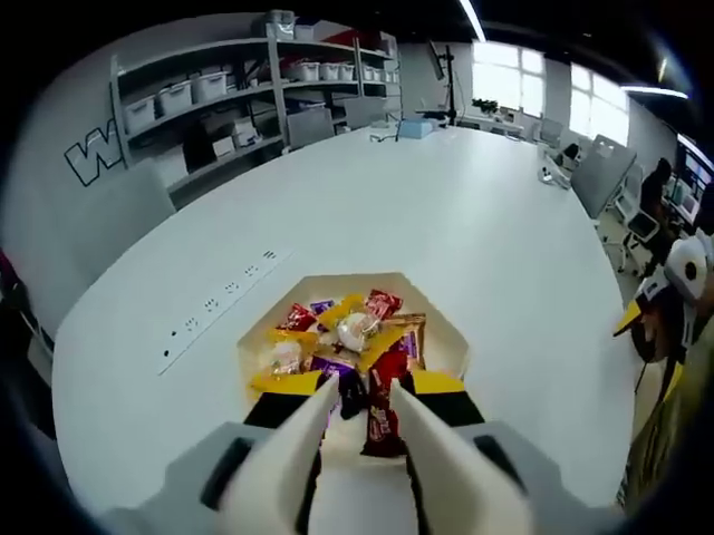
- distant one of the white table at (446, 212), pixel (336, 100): pixel (336, 100)
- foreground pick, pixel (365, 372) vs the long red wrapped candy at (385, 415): the long red wrapped candy at (385, 415)
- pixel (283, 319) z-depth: 23.6 centimeters
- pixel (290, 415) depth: 6.8 centimeters
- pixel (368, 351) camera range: 18.6 centimeters
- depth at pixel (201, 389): 18.8 centimeters
